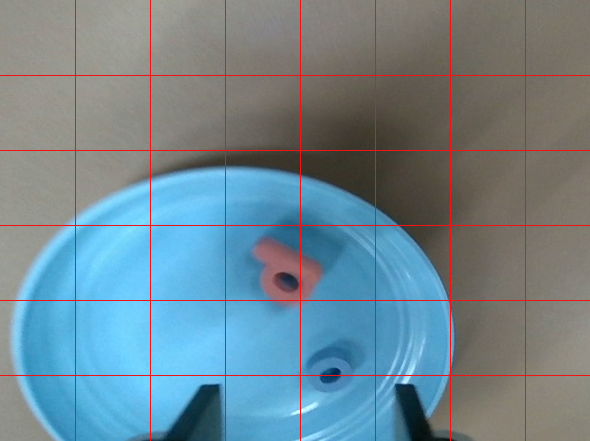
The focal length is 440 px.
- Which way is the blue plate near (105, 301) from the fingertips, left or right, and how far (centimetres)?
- 9.7 cm left to line up with the blue plate near (105, 301).
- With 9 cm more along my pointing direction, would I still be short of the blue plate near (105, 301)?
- no
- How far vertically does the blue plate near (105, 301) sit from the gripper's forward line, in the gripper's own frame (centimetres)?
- Move 2.9 cm up.
